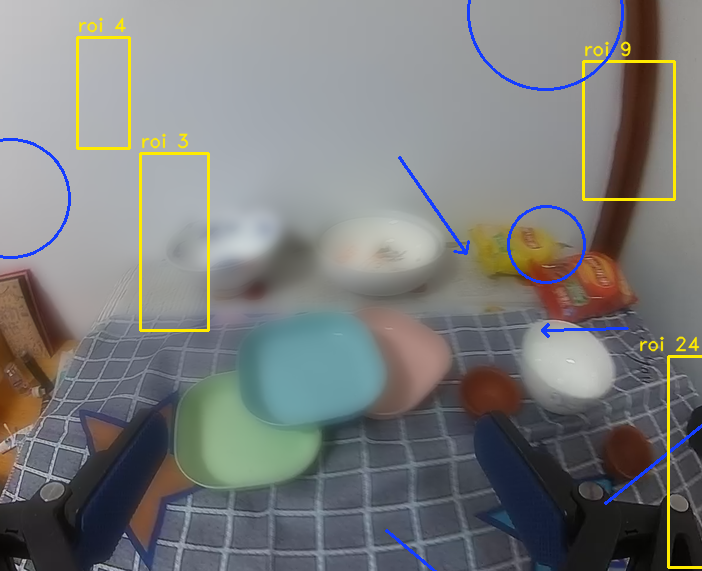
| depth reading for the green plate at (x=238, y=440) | 13 in. |
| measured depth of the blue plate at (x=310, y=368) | 15 in. |
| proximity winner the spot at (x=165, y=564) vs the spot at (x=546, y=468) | The spot at (x=546, y=468). |
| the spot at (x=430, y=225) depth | 23 in. |
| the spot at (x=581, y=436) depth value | 13 in. |
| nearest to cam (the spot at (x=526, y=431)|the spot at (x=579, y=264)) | The spot at (x=526, y=431). |
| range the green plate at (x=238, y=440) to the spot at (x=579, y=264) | 21 in. |
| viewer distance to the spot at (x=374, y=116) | 21 in. |
